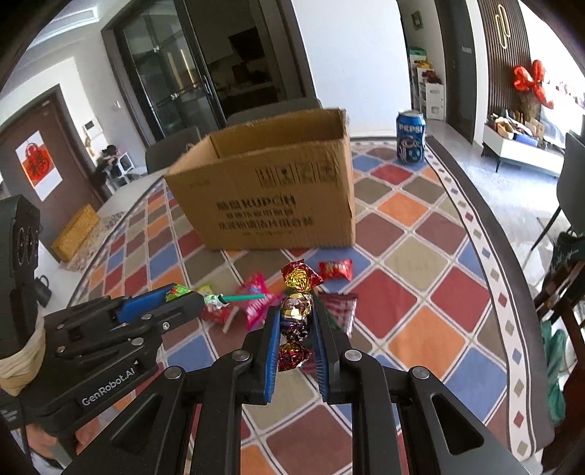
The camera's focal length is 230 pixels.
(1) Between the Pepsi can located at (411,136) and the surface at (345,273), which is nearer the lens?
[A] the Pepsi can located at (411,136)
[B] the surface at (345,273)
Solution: [B]
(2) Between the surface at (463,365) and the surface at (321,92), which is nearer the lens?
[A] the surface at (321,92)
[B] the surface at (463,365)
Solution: [B]
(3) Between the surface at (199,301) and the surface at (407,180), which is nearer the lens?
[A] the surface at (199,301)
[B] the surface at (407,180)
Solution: [A]
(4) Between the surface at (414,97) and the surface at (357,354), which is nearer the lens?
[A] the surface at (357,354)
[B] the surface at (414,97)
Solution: [A]
